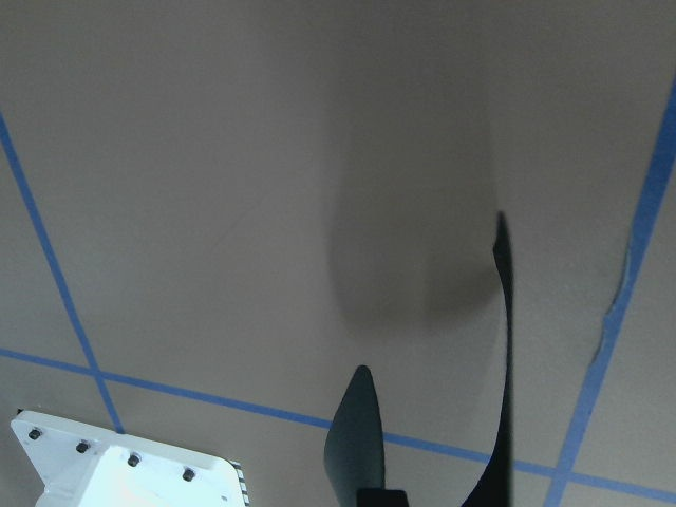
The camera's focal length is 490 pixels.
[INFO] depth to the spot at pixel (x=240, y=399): 0.385 meters.
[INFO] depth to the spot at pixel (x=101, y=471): 0.452 meters.
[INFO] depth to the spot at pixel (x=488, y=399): 0.314 meters.
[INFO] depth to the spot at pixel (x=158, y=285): 0.344 meters.
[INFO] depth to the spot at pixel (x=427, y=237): 0.264 meters.
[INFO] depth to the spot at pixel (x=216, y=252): 0.312 meters.
